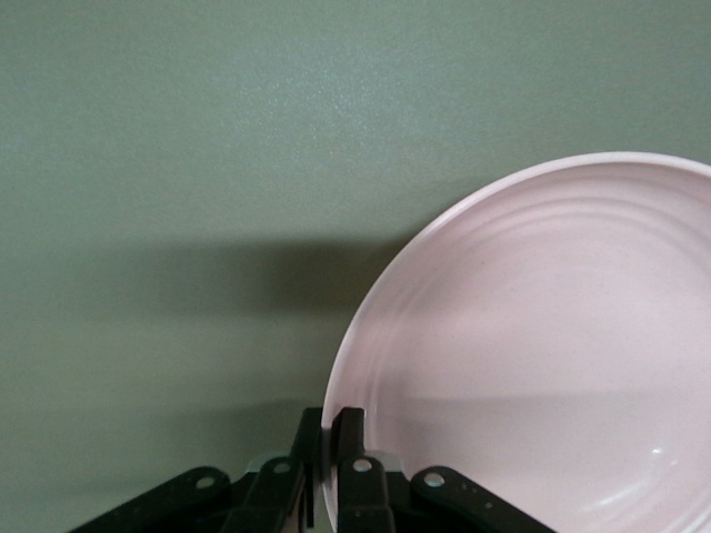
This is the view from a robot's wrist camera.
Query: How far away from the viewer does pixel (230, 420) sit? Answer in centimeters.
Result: 17.7 centimeters.
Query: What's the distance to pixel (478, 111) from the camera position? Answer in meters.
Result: 0.157 meters.
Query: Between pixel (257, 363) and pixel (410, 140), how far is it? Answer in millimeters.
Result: 105 millimeters.
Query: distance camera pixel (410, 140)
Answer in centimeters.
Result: 15.9 centimeters.
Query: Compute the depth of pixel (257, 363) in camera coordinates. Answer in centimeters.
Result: 17.3 centimeters.
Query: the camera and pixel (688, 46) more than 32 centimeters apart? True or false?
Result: False.
